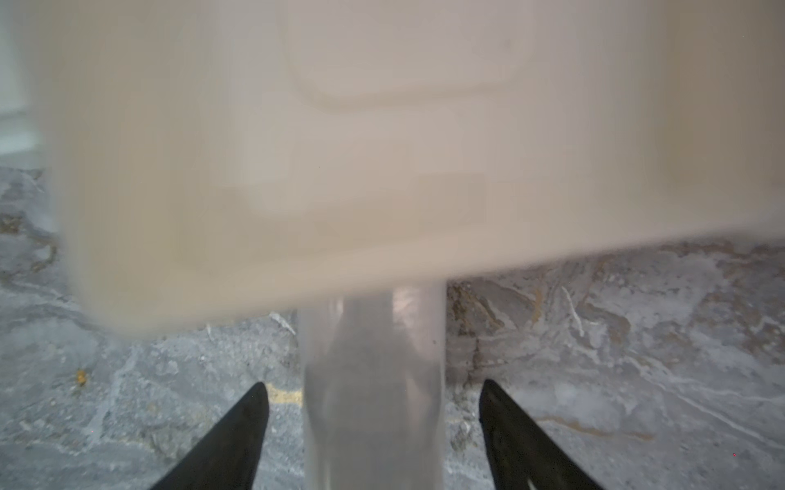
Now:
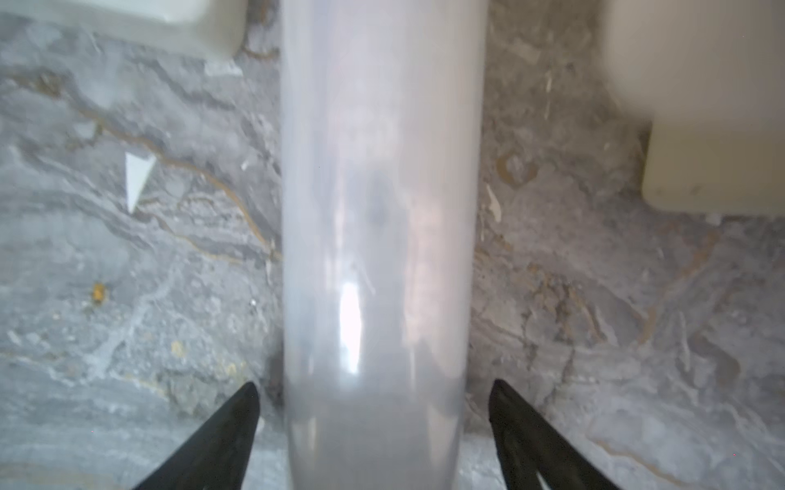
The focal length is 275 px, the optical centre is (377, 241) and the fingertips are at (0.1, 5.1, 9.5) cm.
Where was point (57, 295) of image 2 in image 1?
[50, 385]
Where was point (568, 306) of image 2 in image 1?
[463, 304]
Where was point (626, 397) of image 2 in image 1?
[534, 370]
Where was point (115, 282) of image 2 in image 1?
[92, 366]
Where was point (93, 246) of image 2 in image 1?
[69, 341]
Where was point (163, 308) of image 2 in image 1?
[134, 378]
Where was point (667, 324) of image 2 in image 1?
[554, 300]
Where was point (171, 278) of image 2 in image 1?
[135, 353]
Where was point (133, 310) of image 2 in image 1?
[111, 385]
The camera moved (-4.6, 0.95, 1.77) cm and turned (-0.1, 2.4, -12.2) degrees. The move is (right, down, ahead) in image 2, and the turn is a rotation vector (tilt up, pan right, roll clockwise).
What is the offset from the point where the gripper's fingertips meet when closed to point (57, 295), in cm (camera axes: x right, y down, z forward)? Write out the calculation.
Match in image 1: (50, 385)
Lens distortion: small
Corrected for the turn = (50, 385) rotated by (0.1, -2.4, 12.2) degrees = (-4, 315)
Disparity in x = -4 − 57 = -61 px
Pixels from centre = -4 − 377 = -381 px
Depth = (focal length × move right − pixels from centre × move ahead) / disparity = (275 × (-4.6) − (-381) × 1.77) / (-61) = (-1265 − (-674.37)) / (-61) = -590.63 / (-61) = 9.7 cm
Right of the camera = (x − centre x) × depth / focal length = (57 − 377) × 9.7 / 275 = -11.3 cm
Down from the camera = (y − centre y) × depth / focal length = (295 − 241) × 9.7 / 275 = 1.9 cm
Offset = (right, down, depth) − fingertips = (-11.3, 1.9, 9.7) − (0.1, 5.1, 9.5) = (-11.4, -3.2, 0.2) cm
Would closing now pinch that exact spot? no
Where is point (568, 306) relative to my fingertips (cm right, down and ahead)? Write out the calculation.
Match in image 1: (463, 304)
Lens distortion: small
Corrected for the turn = (463, 304) rotated by (0.1, -2.4, 12.2) degrees = (436, 318)
Disparity in x = 436 − 568 = -132 px
Pixels from centre = 436 − 377 = 59 px
Depth = (focal length × move right − pixels from centre × move ahead) / disparity = (275 × (-4.6) − 59 × 1.77) / (-132) = (-1265 − 104.43) / (-132) = -1369.43 / (-132) = 10.4 cm
Right of the camera = (x − centre x) × depth / focal length = (568 − 377) × 10.4 / 275 = 7.2 cm
Down from the camera = (y − centre y) × depth / focal length = (306 − 241) × 10.4 / 275 = 2.5 cm
Offset = (right, down, depth) − fingertips = (7.2, 2.5, 10.4) − (0.1, 5.1, 9.5) = (7.1, -2.6, 0.9) cm
Would closing now pinch that exact spot? no
